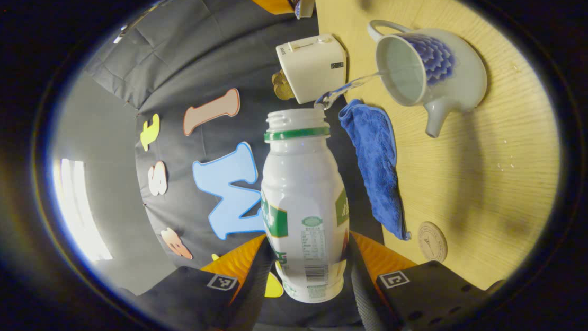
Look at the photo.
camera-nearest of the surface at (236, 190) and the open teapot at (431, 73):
open teapot at (431, 73)
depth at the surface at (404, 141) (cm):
24.9
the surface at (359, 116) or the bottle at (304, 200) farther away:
surface at (359, 116)
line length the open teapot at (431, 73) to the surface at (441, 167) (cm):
16.3
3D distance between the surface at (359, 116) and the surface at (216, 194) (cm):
61.5
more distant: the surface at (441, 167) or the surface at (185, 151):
surface at (185, 151)
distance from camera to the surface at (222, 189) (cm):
63.6
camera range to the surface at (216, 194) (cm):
64.6
